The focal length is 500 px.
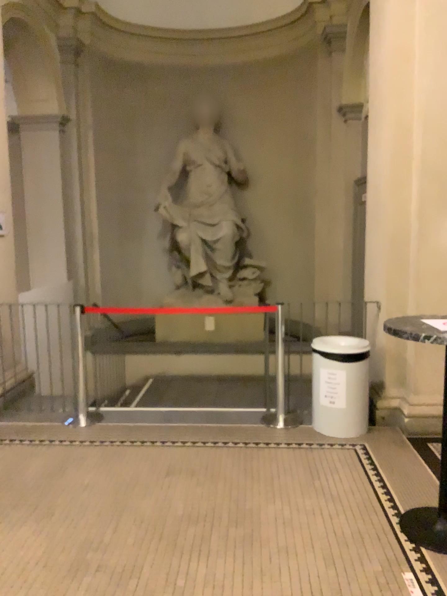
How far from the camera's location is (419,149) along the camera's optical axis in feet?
12.4

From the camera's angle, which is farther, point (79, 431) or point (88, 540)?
point (79, 431)

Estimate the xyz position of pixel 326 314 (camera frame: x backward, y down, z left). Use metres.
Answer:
(-4.42, 0.20, -0.91)

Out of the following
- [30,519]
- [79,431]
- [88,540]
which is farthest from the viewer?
[79,431]

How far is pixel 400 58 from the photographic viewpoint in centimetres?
388

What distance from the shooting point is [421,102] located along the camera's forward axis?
3.72 metres

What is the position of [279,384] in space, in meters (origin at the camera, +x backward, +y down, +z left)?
(-4.13, 0.77, -0.47)

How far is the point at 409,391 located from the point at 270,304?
1322 mm

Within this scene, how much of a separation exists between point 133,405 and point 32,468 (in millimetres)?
1261

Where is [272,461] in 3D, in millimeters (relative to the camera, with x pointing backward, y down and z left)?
(-3490, 1181, -347)

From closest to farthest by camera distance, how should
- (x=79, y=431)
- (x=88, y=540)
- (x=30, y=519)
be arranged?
(x=88, y=540), (x=30, y=519), (x=79, y=431)

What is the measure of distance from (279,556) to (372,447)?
4.88ft

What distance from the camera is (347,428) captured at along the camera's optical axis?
152 inches

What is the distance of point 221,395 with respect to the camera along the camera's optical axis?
187 inches

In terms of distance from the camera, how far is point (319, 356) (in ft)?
13.0

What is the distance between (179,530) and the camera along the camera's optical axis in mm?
2678

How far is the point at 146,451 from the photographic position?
3670 mm

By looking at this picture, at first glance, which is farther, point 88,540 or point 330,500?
point 330,500

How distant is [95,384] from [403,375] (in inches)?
112

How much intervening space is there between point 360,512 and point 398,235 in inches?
85.8

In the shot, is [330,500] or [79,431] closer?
[330,500]

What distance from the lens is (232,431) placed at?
13.1 feet

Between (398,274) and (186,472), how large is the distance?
227 cm
